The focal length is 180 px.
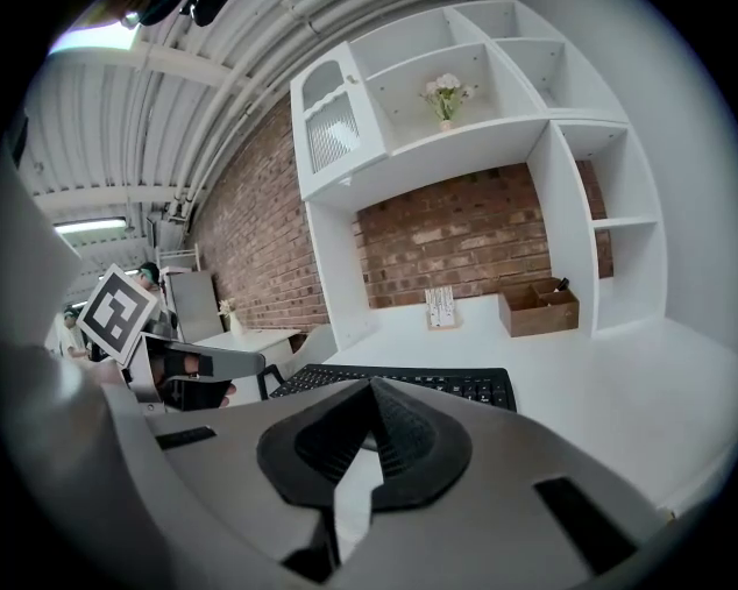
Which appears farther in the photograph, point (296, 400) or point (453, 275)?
point (453, 275)

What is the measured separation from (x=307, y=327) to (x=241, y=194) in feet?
4.43

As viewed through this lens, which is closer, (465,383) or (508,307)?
(465,383)

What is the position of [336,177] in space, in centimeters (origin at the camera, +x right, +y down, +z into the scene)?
(-8.9, -32.5, 42.7)

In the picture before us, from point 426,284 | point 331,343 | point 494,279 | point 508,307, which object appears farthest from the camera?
point 331,343

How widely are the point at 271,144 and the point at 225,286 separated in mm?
1580

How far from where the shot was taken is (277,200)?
102.7cm

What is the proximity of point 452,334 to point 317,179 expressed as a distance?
0.63m

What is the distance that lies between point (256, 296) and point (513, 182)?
1.79 m

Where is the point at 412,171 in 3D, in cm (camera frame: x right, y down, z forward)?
(12.9, -36.8, 45.0)

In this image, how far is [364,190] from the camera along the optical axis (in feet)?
1.73

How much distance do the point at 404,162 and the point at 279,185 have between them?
99.2cm

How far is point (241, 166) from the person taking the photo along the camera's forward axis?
121.3 centimetres

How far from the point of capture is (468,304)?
559 mm

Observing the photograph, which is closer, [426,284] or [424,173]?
[424,173]

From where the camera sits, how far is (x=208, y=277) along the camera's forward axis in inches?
71.24

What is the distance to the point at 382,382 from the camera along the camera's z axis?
0.325 feet

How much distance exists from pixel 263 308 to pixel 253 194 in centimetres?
94.4

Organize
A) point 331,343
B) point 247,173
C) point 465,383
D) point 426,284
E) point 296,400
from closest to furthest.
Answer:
point 296,400 < point 465,383 < point 426,284 < point 331,343 < point 247,173

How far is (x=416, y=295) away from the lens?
0.72 m

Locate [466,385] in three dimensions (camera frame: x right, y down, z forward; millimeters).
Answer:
(135, 127, 210)

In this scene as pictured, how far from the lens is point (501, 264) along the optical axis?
546 millimetres

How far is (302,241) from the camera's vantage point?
38.57 inches
